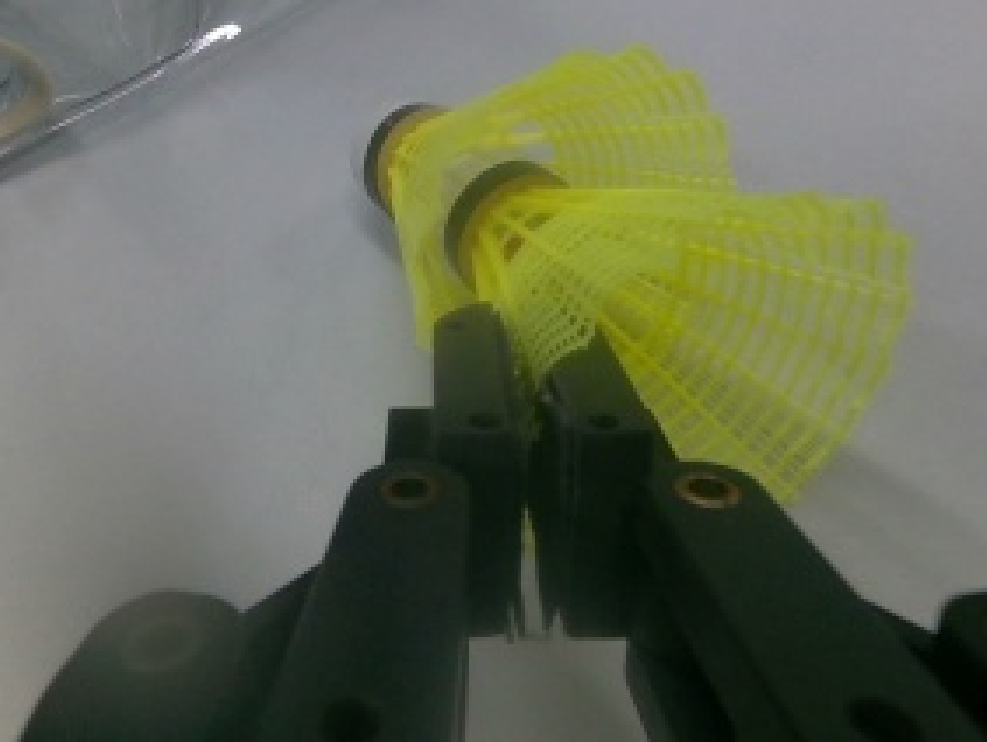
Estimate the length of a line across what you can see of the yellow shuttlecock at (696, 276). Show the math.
Actual span ≈ 10.7 cm
Edges: (388, 121), (885, 372)
Span in pixels = √((885 - 388)² + (372 - 121)²) = 557 px
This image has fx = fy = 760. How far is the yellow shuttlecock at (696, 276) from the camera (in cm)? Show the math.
Distance = focal length · actual span / span in pixels = 760 · 10.7 / 557 = 14.6 cm
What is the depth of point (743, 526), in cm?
6.5
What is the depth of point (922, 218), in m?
0.15
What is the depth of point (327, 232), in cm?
18.6
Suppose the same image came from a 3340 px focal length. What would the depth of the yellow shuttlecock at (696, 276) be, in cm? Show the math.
Distance = focal length · actual span / span in pixels = 3340 · 10.7 / 557 = 64.2 cm
